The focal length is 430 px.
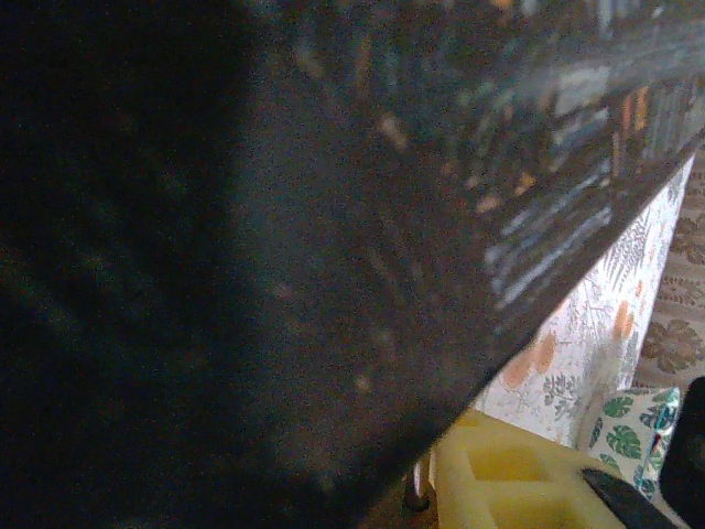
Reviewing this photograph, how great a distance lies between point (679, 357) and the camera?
1.705ft

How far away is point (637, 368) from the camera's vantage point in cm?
54.8

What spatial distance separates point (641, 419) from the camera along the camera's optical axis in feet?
1.10

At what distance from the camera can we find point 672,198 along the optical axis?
1.529ft

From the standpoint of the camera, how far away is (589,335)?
1.135 ft

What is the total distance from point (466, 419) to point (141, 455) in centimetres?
6.1

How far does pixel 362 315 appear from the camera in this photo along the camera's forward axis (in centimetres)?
3.9

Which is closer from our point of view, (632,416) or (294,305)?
(294,305)

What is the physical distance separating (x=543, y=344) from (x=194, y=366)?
0.28 m

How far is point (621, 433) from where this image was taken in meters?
0.34

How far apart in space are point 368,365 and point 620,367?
498 mm

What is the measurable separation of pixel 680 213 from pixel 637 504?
25.27 inches

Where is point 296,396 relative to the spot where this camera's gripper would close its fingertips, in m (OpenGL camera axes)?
(-0.007, 0.023, 0.056)

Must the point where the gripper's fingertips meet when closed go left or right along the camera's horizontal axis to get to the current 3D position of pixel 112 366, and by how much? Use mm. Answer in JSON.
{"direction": "left", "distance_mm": 19}

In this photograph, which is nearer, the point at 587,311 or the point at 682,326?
the point at 587,311

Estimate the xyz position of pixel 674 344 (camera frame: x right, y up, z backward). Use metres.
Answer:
(0.395, -0.098, -0.526)

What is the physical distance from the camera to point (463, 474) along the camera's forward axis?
0.206ft

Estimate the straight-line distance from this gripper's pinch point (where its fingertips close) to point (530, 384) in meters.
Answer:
0.21

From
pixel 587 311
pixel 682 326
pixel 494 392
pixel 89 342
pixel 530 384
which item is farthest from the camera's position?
pixel 682 326

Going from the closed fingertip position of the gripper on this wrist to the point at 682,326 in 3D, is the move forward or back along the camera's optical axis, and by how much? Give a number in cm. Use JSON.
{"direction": "forward", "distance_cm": 43.2}

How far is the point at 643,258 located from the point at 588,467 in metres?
0.45

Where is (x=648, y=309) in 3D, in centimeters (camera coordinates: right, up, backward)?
(33.4, -5.0, -48.6)

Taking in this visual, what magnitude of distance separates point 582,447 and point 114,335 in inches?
16.97

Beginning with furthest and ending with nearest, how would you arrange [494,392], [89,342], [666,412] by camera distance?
[666,412]
[494,392]
[89,342]

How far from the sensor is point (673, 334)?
530 millimetres

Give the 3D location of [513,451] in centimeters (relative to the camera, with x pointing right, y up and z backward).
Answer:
(2.6, -3.1, -7.1)

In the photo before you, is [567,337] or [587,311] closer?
[567,337]
